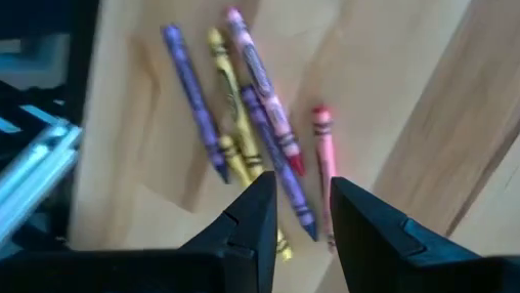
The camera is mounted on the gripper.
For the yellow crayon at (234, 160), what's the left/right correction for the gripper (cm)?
3.6 left

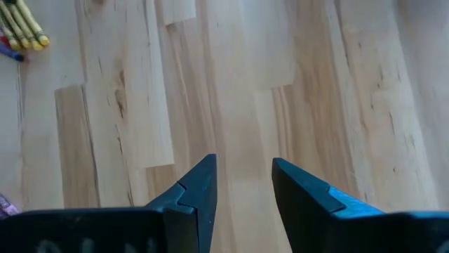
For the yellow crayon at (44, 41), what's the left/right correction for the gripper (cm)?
22.2 left

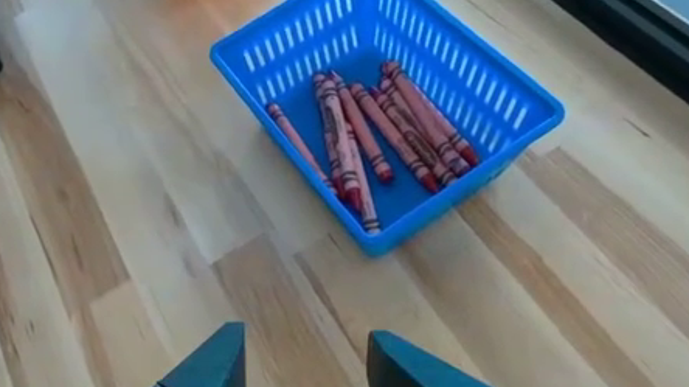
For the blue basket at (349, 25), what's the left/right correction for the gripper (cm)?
3.6 right

